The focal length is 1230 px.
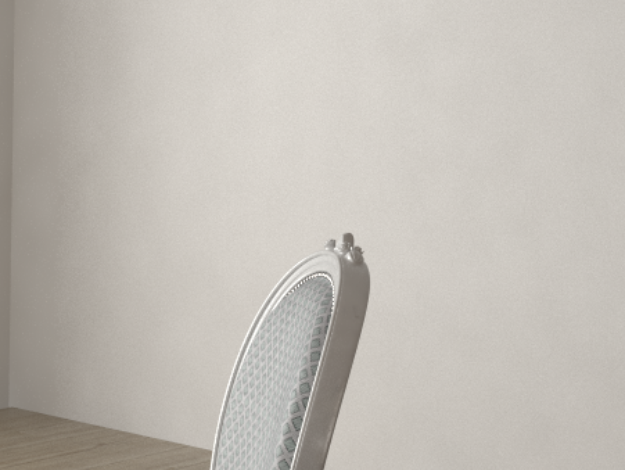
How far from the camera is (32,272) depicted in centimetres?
460

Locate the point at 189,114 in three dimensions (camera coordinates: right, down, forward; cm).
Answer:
(-41, -40, 403)

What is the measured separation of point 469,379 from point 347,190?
0.66m

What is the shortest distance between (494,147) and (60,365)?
6.55ft

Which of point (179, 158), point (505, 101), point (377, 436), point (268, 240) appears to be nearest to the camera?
point (505, 101)

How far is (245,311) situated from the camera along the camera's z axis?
389 centimetres

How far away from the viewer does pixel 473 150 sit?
130 inches

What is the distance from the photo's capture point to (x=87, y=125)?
4375mm

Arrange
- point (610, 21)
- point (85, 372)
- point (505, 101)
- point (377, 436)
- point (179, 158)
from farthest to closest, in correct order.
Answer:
point (85, 372), point (179, 158), point (377, 436), point (505, 101), point (610, 21)

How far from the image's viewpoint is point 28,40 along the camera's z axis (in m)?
4.59

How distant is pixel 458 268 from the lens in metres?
3.36

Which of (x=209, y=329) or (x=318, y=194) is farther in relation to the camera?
(x=209, y=329)

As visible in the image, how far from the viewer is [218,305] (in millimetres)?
3968

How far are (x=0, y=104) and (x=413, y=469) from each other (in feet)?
7.13

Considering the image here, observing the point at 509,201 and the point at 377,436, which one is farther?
the point at 377,436

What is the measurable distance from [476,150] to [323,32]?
2.13 ft

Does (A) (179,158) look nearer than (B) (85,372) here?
Yes

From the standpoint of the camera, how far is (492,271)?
329 cm

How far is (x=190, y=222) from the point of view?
13.3ft

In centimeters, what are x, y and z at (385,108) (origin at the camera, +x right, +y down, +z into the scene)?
(21, -36, 350)

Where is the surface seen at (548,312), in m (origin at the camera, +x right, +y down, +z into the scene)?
(0.61, 0.20, 3.18)

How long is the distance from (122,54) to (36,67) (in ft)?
1.61

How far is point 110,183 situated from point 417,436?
4.90ft
